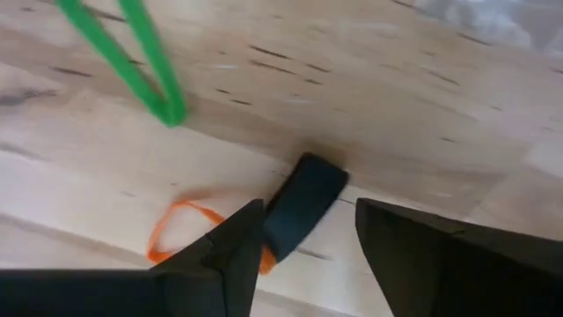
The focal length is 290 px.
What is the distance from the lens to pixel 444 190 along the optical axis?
11.5 cm

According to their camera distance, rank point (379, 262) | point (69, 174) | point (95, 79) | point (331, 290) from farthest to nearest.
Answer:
point (331, 290)
point (69, 174)
point (95, 79)
point (379, 262)

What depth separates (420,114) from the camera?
0.10m

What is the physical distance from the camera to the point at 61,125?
0.381 ft

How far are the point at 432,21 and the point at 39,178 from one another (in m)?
0.17

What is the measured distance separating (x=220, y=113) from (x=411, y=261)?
0.08 m

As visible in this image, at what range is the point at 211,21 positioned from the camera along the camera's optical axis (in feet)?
0.29

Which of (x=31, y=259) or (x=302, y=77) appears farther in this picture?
(x=31, y=259)

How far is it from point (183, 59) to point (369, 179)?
0.08 meters

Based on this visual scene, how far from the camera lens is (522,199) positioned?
0.11 metres

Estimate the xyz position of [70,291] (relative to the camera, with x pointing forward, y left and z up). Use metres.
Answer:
(0.037, 0.028, -0.017)

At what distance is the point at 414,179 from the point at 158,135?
0.10m

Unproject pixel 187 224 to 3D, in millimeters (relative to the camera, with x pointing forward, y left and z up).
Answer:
(140, 47, -32)

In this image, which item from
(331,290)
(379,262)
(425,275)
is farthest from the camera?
(331,290)

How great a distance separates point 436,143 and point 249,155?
0.07 meters

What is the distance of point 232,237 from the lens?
0.07 meters

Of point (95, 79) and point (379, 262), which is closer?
point (379, 262)

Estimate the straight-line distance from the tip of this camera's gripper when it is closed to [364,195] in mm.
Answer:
26

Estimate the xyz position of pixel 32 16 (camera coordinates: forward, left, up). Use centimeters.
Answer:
(9.4, 8.4, 4.8)

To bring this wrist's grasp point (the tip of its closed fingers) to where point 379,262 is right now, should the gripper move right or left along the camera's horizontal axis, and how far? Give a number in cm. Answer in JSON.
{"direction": "right", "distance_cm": 1.8}

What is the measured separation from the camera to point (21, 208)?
146 millimetres

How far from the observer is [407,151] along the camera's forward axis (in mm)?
107

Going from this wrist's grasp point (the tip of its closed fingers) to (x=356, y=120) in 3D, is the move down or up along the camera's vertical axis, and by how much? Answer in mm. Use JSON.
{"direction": "up", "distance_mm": 33}

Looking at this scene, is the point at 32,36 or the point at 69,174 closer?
the point at 32,36

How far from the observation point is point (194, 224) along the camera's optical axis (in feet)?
0.46

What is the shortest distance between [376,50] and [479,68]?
0.109 ft

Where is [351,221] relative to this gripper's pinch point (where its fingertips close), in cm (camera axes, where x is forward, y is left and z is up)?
(1.9, -2.0, -0.9)
